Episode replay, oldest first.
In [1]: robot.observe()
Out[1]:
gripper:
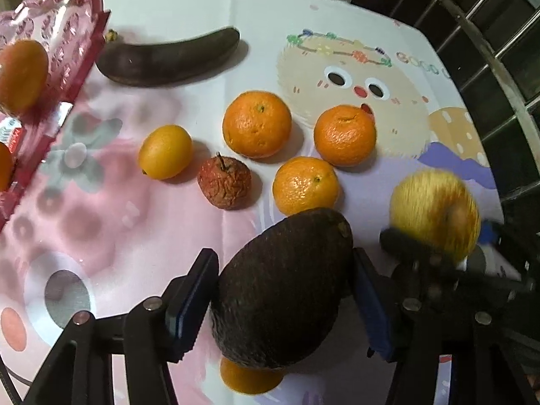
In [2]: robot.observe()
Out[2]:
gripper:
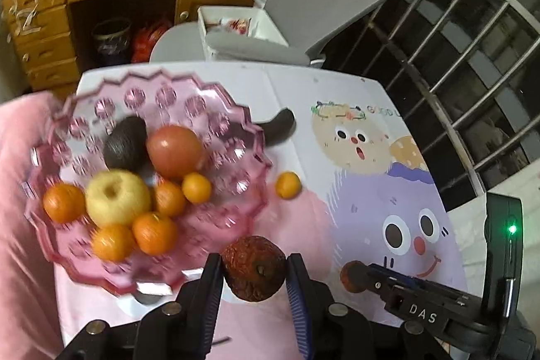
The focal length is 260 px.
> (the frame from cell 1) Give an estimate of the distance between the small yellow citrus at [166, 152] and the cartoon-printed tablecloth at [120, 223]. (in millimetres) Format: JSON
{"result_mm": 56}
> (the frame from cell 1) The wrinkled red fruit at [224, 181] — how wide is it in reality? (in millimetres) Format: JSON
{"result_mm": 34}
